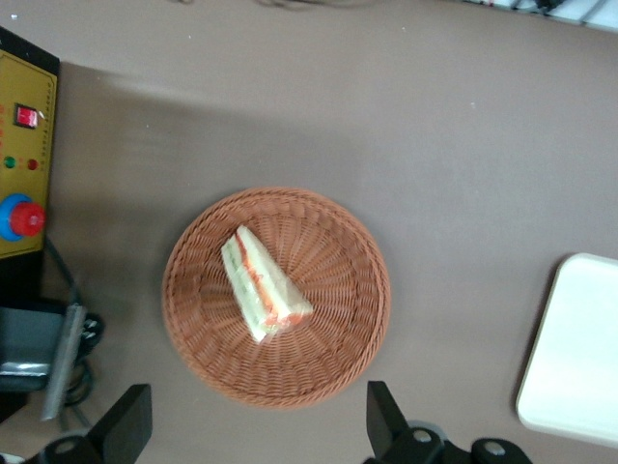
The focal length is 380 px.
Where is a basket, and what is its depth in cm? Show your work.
Pixel: (338, 359)
Edges: (163, 291), (390, 304)
Size in pixels = √((390 - 163)² + (304 - 291)²) = 227 px
True size ≈ 29.3 cm
Depth = focal length × true size / size in pixels = 380 × 29.3 / 227 = 49.0 cm
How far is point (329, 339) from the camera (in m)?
0.53
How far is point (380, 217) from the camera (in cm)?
52.5
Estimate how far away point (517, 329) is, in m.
0.54
